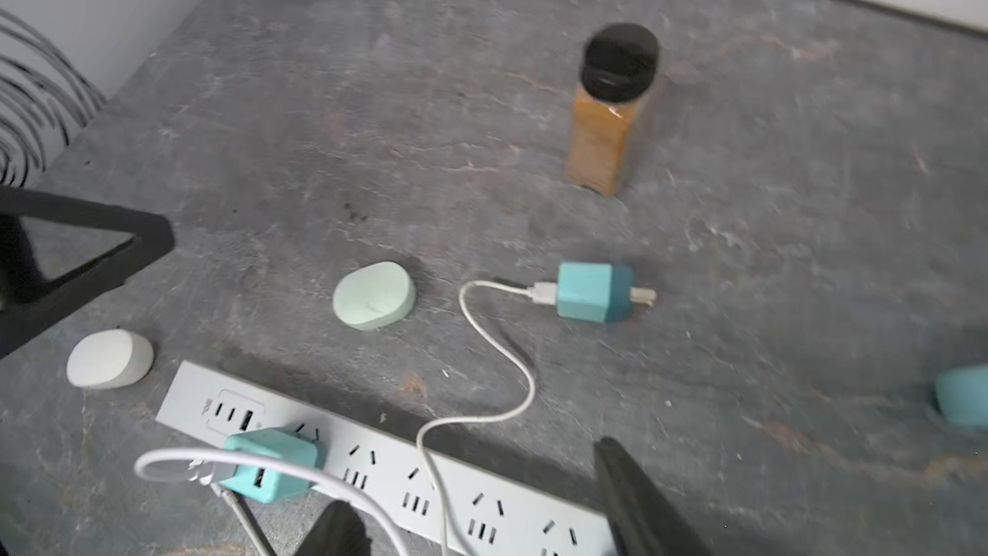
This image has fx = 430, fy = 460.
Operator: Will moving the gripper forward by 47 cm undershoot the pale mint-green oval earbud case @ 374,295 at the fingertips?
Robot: nope
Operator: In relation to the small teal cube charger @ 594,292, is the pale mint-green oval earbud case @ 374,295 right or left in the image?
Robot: left
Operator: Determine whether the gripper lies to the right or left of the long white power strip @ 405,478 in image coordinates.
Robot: right
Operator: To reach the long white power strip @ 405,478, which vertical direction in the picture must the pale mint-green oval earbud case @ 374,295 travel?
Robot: down
